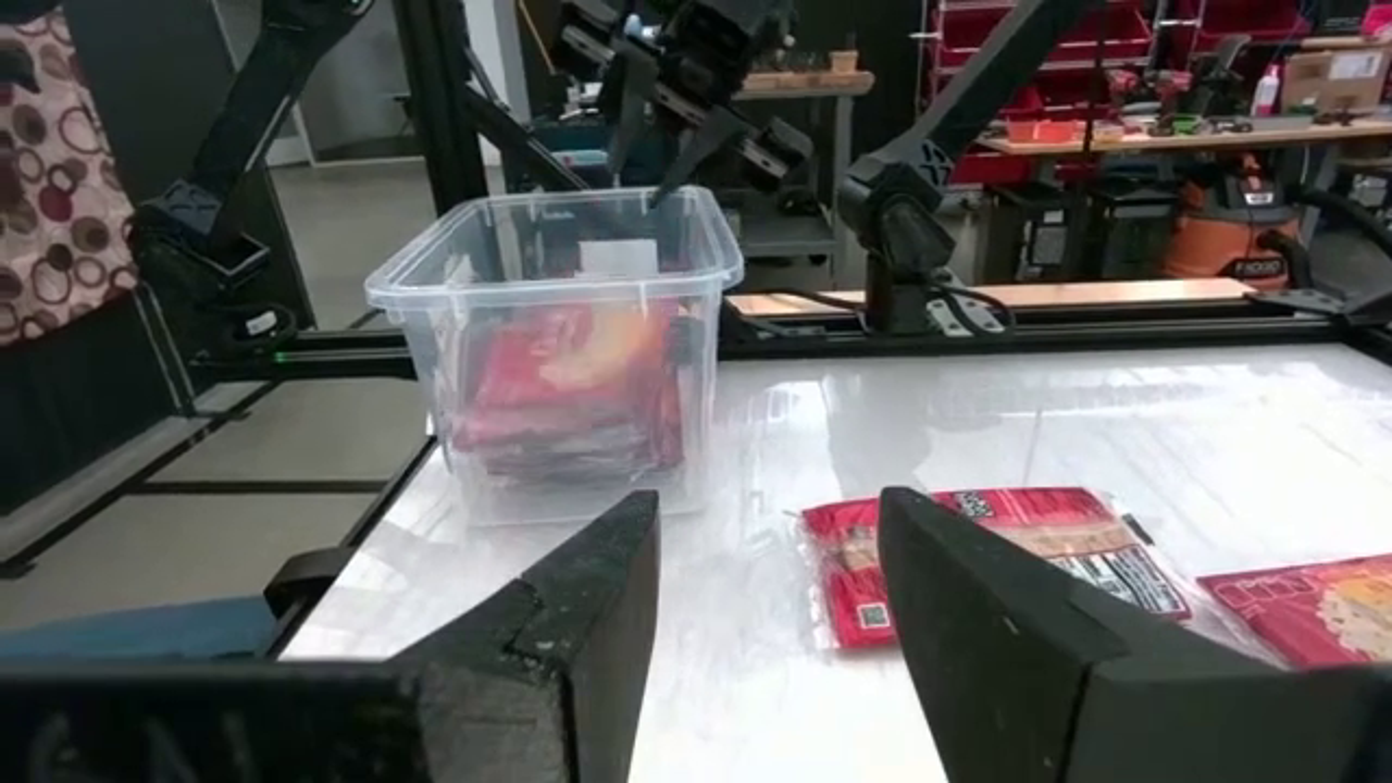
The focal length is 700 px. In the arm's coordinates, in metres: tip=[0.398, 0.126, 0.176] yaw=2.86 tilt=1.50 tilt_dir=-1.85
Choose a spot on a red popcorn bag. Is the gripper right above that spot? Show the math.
Red popcorn bag: pixel (1316, 607)
Going straight down, the gripper lands: below the picture
Error right in the picture ≈ 0.241 m
Error up in the picture ≈ 0.144 m
Picture right, in the arm's axes = (cos(yaw), sin(yaw)) = (cos(2.86), sin(2.86)) = (-0.961, 0.278)
Picture up, in the arm's axes = (-sin(yaw), cos(yaw)) = (-0.278, -0.961)
Move = error right × picture right + error up × picture up = 0.241 × (-0.961, 0.278) + 0.144 × (-0.278, -0.961) = (-0.272, -0.071) m
Target = tip + move = (0.398, 0.126) + (-0.272, -0.071) = (0.126, 0.055) m
Length of the move = √((-0.272)² + (-0.071)²) = 0.281 m
Lined up (within 0.02 m)? 0.281 ≥ 0.02, so no
